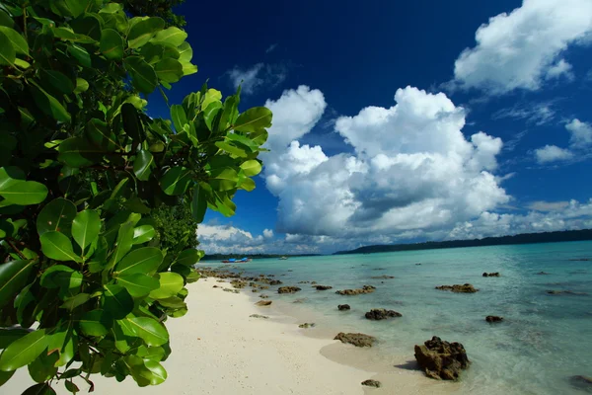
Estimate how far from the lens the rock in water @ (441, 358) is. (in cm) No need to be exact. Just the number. 367
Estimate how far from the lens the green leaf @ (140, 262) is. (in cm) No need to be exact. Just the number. 95
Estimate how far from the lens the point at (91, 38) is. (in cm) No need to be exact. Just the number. 100
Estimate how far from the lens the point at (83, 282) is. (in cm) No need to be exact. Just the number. 94
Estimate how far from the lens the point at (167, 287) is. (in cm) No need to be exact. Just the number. 106
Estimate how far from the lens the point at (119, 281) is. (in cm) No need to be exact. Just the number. 94
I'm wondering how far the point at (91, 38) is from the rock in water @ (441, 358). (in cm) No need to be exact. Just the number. 400
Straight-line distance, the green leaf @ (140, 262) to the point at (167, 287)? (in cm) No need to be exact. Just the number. 15
